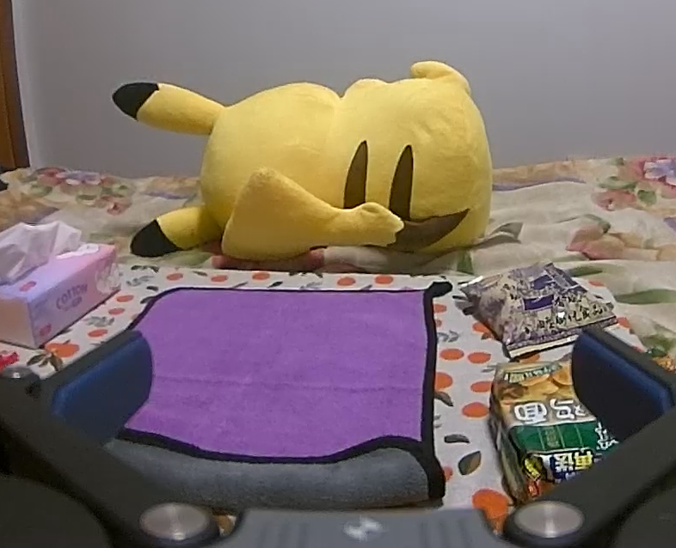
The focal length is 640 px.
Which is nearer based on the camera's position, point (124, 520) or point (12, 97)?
point (124, 520)

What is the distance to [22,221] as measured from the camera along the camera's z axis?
941mm

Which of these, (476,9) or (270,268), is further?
(476,9)

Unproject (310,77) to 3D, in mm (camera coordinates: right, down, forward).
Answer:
(-82, -572, 1803)

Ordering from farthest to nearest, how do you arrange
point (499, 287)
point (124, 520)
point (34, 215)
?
point (34, 215)
point (499, 287)
point (124, 520)

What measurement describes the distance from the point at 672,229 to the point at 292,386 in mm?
617

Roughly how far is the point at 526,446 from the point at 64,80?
2.045 m

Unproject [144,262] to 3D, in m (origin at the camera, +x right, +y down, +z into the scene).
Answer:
(-0.268, -0.012, 0.856)

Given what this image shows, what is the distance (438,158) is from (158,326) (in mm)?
375

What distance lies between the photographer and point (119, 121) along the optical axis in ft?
6.464

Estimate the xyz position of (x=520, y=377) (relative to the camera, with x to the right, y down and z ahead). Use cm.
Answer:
(12.4, 7.3, 42.1)

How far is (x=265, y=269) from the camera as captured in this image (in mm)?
793

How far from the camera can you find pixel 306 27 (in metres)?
1.749

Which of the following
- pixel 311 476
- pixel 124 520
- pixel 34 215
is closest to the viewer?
pixel 124 520

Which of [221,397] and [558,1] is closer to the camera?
[221,397]

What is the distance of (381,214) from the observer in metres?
0.738

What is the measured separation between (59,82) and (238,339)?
5.798 ft

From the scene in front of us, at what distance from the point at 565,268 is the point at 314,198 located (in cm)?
30.4

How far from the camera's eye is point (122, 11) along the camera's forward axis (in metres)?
1.824

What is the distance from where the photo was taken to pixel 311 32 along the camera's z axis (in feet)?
5.747

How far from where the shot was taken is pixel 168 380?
51.0 cm

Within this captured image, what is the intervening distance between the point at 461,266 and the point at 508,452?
16.72 inches

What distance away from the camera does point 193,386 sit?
0.501m
